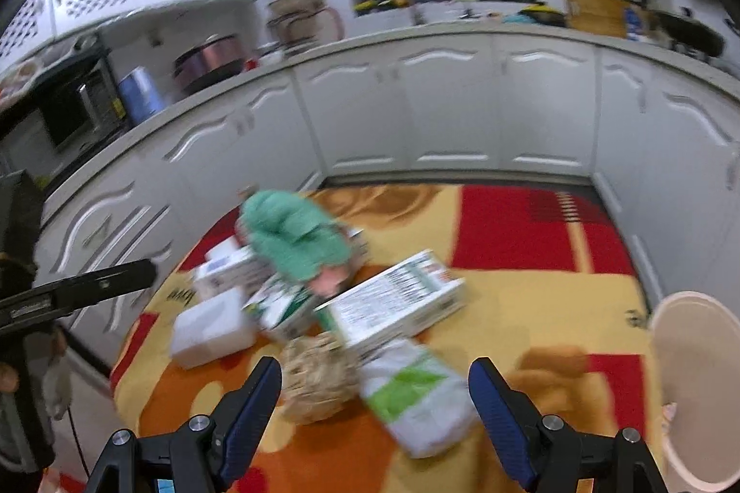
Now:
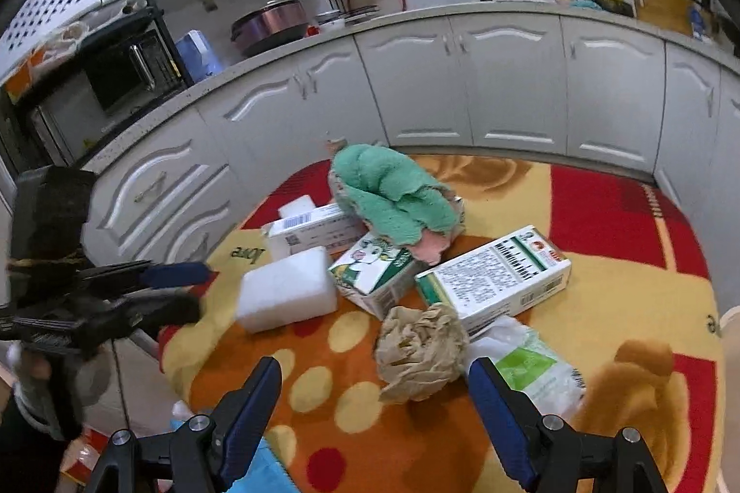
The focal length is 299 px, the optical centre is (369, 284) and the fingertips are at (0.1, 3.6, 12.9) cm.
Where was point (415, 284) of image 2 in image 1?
[316, 316]
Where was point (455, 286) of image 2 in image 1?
[349, 315]
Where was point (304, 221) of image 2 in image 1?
[225, 264]
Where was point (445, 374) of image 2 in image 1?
[334, 394]
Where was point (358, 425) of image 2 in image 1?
[275, 445]
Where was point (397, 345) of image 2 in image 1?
[290, 372]
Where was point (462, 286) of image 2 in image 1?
[355, 314]
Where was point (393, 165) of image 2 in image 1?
[293, 208]
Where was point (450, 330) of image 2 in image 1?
[338, 355]
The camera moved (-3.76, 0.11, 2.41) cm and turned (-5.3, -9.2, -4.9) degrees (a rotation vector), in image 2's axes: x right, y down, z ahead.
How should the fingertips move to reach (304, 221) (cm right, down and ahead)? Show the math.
Same point in image 1: (225, 264)
Lens distortion: too large to triangulate
Depth: about 27.0 cm
Right of the camera: about -6.1 cm
Down from the camera: about -5.9 cm
From the fingertips = (right, down, depth) - fingertips = (-6.1, -5.9, 27.0) - (0.1, 3.6, 12.9) = (-6.2, -9.5, 14.1) cm
Between the fingers? no
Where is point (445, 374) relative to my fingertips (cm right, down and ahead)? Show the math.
Same point in image 1: (334, 394)
Lens distortion: too large to triangulate
Depth: about 14.7 cm
Right of the camera: about 3.9 cm
Down from the camera: about 4.7 cm
From the fingertips = (right, down, depth) - fingertips = (3.9, 4.7, 14.7) - (0.1, 3.6, 12.9) = (3.8, 1.1, 1.8) cm
Between the fingers? maybe
